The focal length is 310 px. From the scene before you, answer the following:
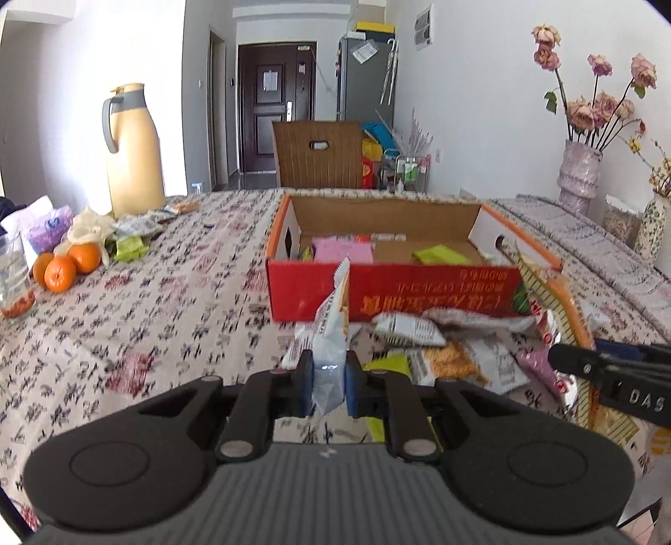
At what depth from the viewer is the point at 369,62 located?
8.212ft

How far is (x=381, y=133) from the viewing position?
253.7 centimetres

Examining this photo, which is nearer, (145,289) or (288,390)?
(288,390)

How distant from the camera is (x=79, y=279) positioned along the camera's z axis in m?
0.358

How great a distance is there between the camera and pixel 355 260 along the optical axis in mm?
314

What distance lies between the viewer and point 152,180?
1.957 feet

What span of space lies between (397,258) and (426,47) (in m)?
2.269

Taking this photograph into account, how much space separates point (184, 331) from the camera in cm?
28.4

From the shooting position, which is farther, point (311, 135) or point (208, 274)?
point (311, 135)

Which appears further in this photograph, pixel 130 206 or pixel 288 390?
pixel 130 206

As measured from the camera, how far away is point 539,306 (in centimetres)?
18.5

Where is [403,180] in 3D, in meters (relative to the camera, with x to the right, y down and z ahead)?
(0.504, -0.691, 2.044)

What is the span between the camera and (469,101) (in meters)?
1.384

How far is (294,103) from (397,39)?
2.146 m

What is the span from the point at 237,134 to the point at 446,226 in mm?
4507

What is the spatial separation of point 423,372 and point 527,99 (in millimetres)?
1300

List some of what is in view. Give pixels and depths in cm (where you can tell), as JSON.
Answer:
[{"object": "yellow thermos jug", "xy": [132, 154], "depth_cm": 53.5}, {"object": "glass", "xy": [15, 281]}, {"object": "pink packet", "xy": [344, 250]}, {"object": "green packet", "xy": [440, 255], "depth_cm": 39.6}, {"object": "counter", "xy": [167, 318], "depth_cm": 29.9}, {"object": "red cardboard box", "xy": [394, 293], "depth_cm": 28.7}]

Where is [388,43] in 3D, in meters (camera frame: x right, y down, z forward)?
(0.569, -2.328, 2.402)
